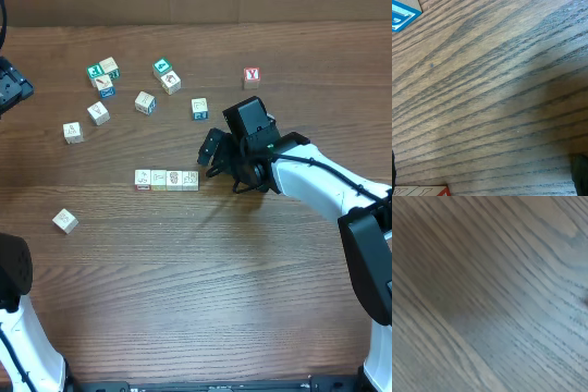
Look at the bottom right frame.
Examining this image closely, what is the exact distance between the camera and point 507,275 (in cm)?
32.1

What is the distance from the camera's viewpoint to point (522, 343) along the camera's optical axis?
0.328 metres

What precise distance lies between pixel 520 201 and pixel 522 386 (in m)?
0.147

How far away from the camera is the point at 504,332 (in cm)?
32.6

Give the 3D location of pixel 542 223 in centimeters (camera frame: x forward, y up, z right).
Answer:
(31.8, 5.5, 3.9)

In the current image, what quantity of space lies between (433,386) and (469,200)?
0.155m

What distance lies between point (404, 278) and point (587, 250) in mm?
144

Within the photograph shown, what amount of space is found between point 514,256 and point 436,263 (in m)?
0.062

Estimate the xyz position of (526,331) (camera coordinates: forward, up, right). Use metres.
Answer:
(0.326, -0.030, 0.027)

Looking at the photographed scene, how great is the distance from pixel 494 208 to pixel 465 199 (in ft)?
0.079

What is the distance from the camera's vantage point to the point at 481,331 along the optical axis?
1.066 feet

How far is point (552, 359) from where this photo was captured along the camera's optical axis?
0.330 m

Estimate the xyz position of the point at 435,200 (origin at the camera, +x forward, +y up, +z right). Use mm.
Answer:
(312, 75, -44)

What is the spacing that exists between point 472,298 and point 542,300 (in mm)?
54

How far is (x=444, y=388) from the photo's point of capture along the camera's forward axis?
1.081 ft

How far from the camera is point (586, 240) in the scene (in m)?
0.320

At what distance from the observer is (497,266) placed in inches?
12.58

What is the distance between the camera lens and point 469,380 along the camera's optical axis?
32.9 centimetres
